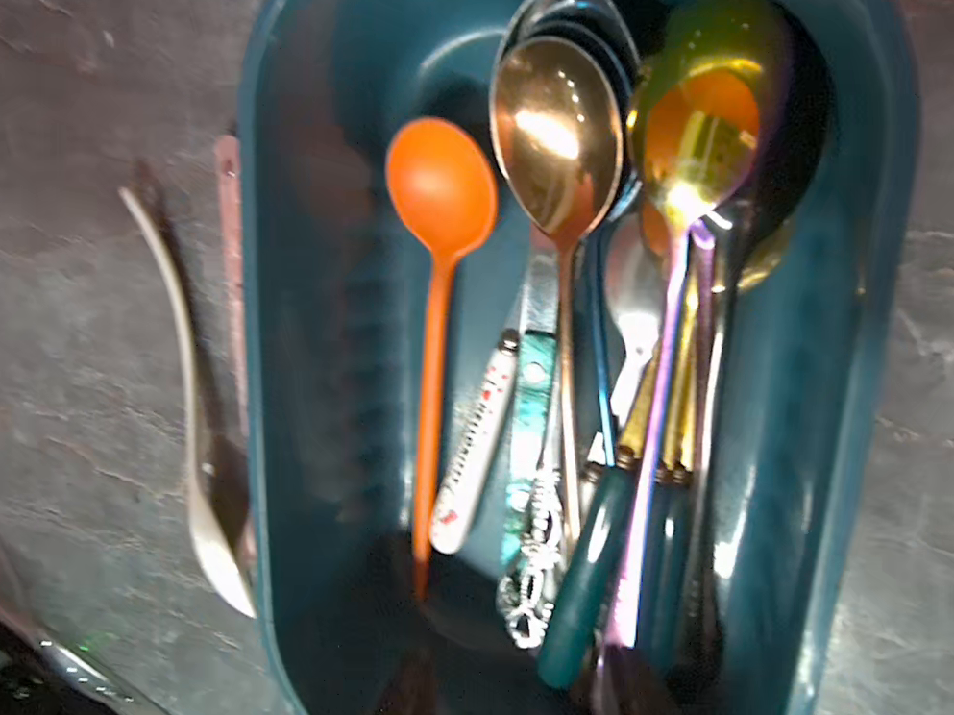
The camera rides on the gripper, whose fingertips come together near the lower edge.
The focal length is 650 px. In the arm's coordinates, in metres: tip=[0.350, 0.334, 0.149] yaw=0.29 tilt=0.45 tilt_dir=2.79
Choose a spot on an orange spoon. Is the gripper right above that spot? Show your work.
Orange spoon: at (441, 182)
Where the gripper would land: (649, 437)
Gap right in the picture ≈ -0.071 m
Gap up in the picture ≈ 0.068 m
Picture right, in the arm's axes = (cos(yaw), sin(yaw)) = (cos(0.29), sin(0.29)) = (0.958, 0.286)
Picture up, in the arm's axes = (-sin(yaw), cos(yaw)) = (-0.286, 0.958)
Move = gap right · picture right + gap up · picture up = -0.071 · (0.958, 0.286) + 0.068 · (-0.286, 0.958) = (-0.087, 0.045) m
Goal = tip + move = (0.350, 0.334) + (-0.087, 0.045) = (0.263, 0.379) m
Distance to move = √((-0.087)² + 0.045²) = 0.098 m
Lined up (within 0.02 m)? 0.098 ≥ 0.02, so no
